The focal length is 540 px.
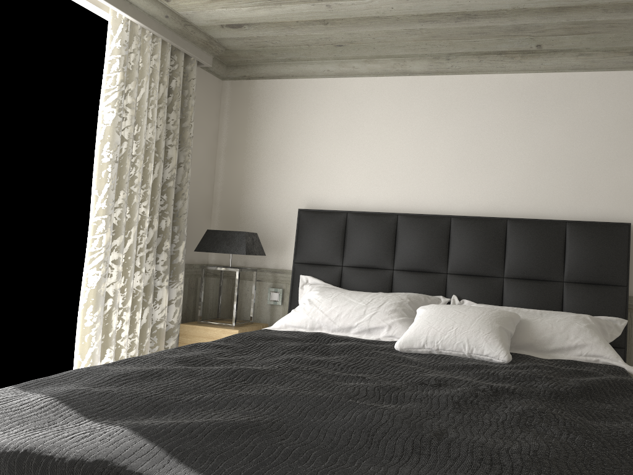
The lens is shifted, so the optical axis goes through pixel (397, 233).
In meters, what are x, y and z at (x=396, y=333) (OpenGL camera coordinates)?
(-0.01, -0.61, -3.32)

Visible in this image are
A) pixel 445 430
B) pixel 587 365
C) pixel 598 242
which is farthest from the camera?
pixel 598 242

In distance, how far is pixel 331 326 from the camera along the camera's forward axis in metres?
3.44

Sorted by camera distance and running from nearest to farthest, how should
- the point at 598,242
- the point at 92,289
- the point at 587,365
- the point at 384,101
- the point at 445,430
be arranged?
the point at 445,430 < the point at 587,365 < the point at 92,289 < the point at 598,242 < the point at 384,101

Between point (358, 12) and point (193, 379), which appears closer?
point (193, 379)

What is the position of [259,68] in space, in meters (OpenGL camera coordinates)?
(-1.11, 1.33, -4.37)

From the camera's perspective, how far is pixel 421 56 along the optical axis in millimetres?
3991

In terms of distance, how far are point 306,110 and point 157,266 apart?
165 centimetres

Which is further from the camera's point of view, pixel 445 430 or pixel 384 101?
pixel 384 101

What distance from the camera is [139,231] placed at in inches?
140

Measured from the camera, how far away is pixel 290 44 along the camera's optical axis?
3918 mm

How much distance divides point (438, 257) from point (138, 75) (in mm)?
2315

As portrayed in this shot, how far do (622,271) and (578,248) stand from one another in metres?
0.31

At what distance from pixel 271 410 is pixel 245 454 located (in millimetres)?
372

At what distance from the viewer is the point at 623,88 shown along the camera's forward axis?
374 centimetres

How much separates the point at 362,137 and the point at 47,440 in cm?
319

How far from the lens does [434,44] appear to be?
3748 mm

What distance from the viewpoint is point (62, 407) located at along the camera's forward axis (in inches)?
63.0

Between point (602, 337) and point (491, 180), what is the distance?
53.9 inches

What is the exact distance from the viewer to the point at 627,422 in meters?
1.87

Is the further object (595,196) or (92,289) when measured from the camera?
(595,196)

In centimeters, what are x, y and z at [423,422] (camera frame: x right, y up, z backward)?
(8, -58, -167)

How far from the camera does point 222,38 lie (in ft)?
12.8
